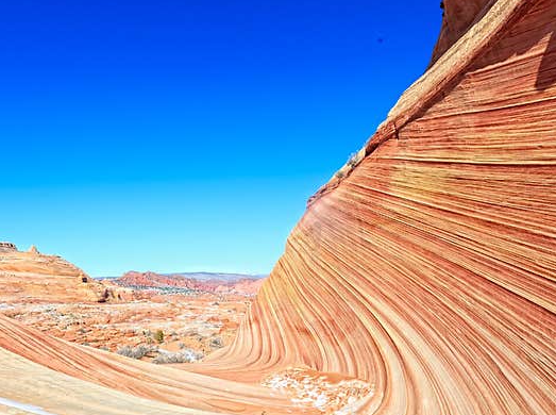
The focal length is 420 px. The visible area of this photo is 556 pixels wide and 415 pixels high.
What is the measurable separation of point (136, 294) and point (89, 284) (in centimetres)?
587

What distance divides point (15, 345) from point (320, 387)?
330 cm

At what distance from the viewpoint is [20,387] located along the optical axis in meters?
2.67

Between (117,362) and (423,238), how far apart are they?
376 centimetres

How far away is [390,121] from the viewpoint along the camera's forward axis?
6.77m

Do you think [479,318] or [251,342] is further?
[251,342]

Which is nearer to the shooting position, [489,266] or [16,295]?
[489,266]

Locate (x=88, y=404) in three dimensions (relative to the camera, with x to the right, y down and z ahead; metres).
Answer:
(-1.27, 1.31, 2.69)

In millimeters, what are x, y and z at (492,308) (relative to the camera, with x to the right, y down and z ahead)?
(1925, 912, 3990)

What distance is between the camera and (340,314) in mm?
6555

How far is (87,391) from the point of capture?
9.65 feet

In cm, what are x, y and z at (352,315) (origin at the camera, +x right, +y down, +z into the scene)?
(105, 158, 624)

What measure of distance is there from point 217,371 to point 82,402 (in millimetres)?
3376

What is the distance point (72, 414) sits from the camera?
2444 mm

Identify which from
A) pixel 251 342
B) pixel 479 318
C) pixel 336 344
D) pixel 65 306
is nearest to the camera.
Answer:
pixel 479 318

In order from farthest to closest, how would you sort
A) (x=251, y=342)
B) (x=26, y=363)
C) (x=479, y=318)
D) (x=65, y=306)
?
1. (x=65, y=306)
2. (x=251, y=342)
3. (x=479, y=318)
4. (x=26, y=363)

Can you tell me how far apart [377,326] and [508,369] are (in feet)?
6.88

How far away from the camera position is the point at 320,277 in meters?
7.90

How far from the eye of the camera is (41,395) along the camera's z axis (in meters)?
2.65

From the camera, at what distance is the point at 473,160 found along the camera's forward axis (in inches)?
189

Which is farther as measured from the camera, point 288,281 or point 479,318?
point 288,281

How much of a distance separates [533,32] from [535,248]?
2.14m

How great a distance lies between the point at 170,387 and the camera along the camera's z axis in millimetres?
3745
